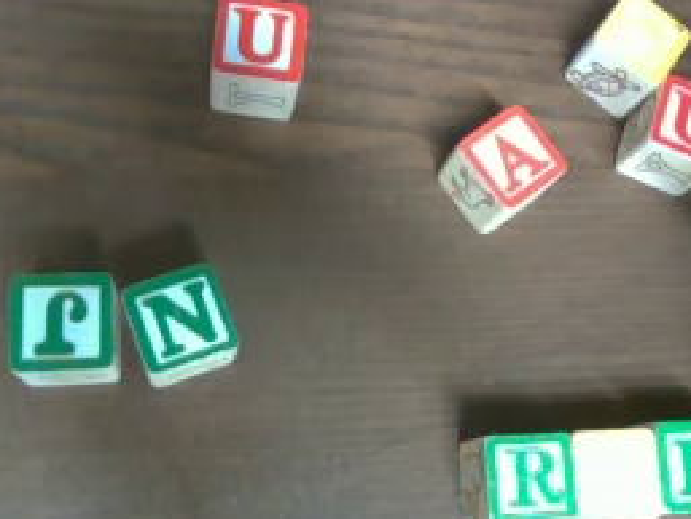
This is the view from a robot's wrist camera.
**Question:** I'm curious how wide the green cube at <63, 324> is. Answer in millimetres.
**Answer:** roughly 31 mm

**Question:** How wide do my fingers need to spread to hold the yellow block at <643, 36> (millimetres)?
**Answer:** roughly 29 mm

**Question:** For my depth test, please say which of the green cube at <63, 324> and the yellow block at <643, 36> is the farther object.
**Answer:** the yellow block

